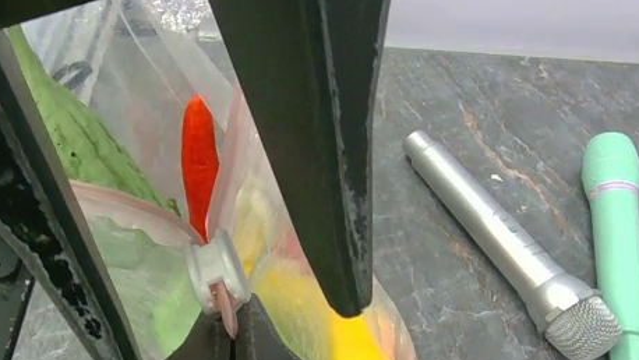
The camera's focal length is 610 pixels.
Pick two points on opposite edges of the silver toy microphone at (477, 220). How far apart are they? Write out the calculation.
True span ≈ 22.8 cm
Opposite edges: (405, 148), (608, 351)
Apparent span = √((608 - 405)² + (351 - 148)²) = 287 px
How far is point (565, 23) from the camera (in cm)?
70.0
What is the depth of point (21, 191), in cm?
7.9
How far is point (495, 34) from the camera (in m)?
0.716
